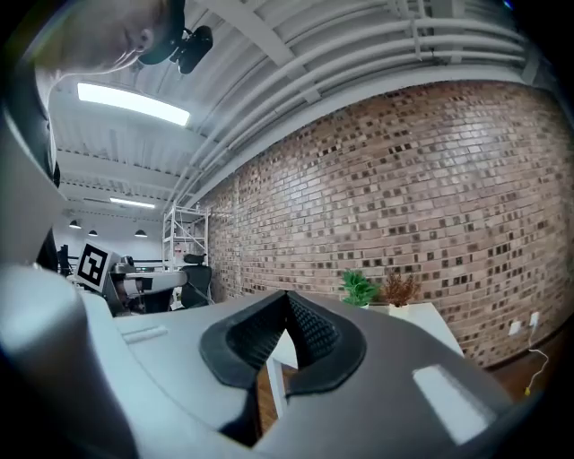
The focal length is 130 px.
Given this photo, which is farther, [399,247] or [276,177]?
[276,177]

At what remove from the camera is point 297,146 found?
3.954ft

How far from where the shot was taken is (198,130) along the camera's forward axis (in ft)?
5.154

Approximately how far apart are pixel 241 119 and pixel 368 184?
174.2cm

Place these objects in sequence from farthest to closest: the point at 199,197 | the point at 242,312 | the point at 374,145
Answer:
the point at 199,197, the point at 374,145, the point at 242,312

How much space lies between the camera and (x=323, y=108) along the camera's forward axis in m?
1.064

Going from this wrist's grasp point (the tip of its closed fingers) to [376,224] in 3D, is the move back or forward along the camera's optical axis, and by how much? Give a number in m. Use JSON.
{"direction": "forward", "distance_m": 0.675}

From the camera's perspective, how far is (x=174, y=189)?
234.0 centimetres

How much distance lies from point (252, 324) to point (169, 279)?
20.5 centimetres

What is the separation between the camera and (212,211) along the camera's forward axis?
83.96 inches

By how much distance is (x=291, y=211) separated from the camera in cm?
117.2

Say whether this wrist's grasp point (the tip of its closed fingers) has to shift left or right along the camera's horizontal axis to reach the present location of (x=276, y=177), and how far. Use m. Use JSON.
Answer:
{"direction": "left", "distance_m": 0.109}

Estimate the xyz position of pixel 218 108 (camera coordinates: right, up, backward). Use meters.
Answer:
(-0.895, 1.494, -1.311)

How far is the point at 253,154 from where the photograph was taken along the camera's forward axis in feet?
5.223

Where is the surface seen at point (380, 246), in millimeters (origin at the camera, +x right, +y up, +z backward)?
(578, -136, -752)

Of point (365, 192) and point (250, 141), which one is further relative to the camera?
point (250, 141)

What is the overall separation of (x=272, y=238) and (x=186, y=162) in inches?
97.28

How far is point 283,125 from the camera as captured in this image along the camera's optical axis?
1.334 metres

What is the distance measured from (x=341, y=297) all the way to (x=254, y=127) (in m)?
1.791

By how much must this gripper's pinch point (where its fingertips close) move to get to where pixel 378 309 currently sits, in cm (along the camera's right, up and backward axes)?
(54.9, -45.3, -54.2)

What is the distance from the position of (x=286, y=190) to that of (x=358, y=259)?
0.829m

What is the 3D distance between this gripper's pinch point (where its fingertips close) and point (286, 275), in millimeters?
1104

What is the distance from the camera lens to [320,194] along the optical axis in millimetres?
1029

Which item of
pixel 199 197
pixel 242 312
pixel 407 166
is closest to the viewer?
pixel 242 312

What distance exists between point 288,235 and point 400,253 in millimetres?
840

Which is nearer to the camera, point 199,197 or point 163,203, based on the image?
point 199,197

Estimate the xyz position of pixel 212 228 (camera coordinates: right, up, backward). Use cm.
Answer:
(-125.3, -4.6, -207.2)
